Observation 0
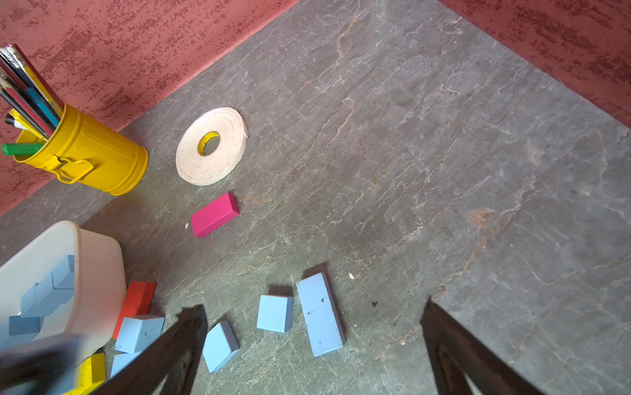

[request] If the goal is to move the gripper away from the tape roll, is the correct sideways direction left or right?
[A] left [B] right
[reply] B
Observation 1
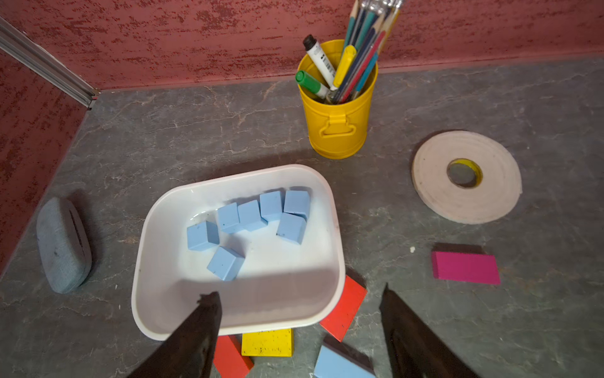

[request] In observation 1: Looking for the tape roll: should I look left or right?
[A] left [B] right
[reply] B
